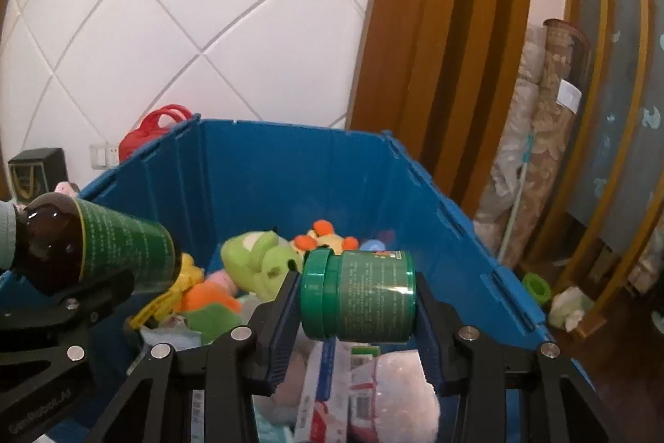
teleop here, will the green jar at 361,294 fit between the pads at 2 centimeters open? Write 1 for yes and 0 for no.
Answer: 0
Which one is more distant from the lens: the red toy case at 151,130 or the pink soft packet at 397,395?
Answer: Looks like the red toy case.
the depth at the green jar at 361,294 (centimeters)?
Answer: Its depth is about 9.8 centimeters.
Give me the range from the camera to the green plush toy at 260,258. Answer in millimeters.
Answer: 344 millimeters or so.
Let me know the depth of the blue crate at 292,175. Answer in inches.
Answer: Somewhere near 22.0 inches.
